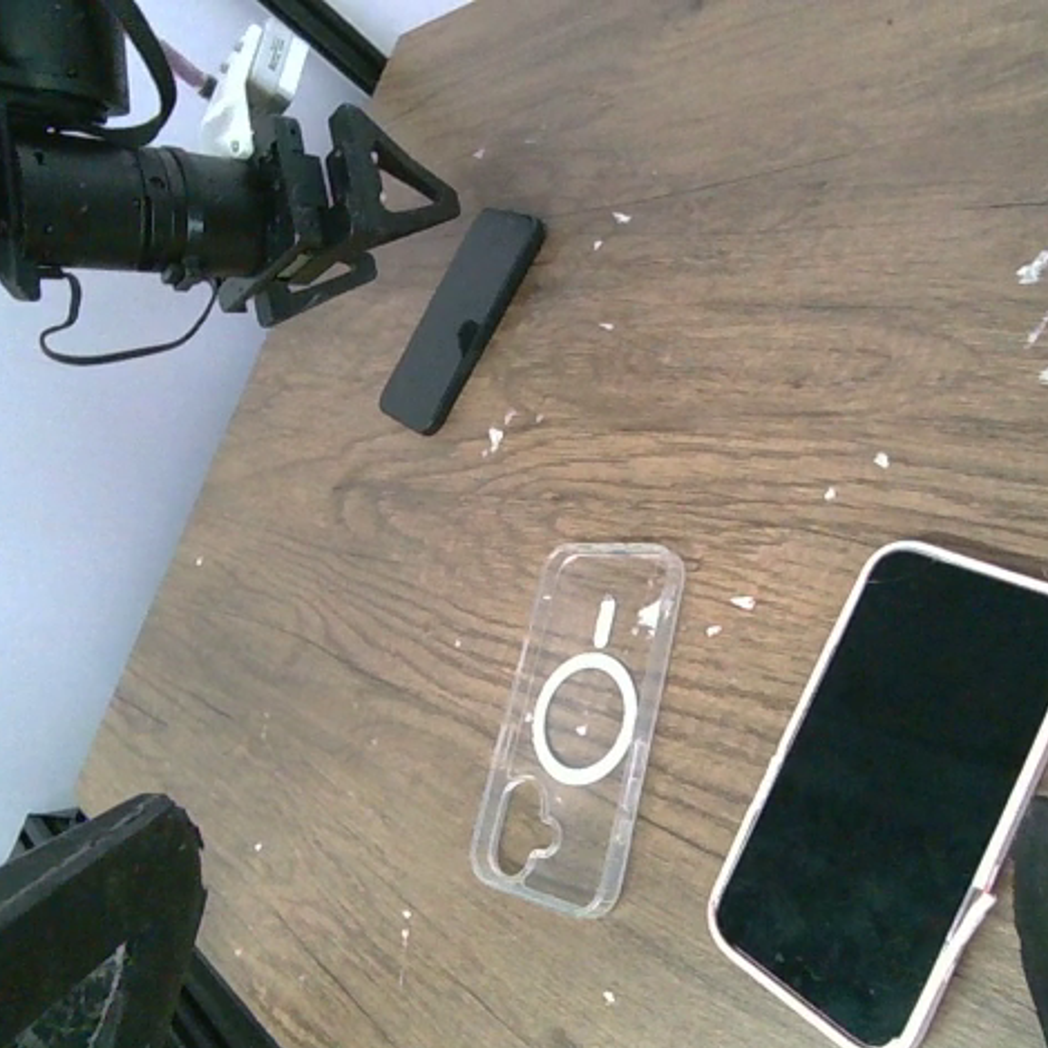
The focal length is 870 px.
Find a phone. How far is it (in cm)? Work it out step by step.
Location: (852, 894)
Edge pixels: (798, 1012), (1002, 570)
Apparent size = √((1002 − 798)² + (1012 − 570)²) = 487 px
Actual size ≈ 15.1 cm
Depth = focal length × actual size / apparent size = 870 × 15.1 / 487 = 27.0 cm
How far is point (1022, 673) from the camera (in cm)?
25.9
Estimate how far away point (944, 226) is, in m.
0.344
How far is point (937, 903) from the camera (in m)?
0.252
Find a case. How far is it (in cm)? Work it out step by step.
Location: (575, 738)
Edge pixels: (538, 901), (620, 544)
Apparent size = √((620 − 538)² + (901 − 544)²) = 366 px
Actual size ≈ 15.5 cm
Depth = focal length × actual size / apparent size = 870 × 15.5 / 366 = 36.8 cm
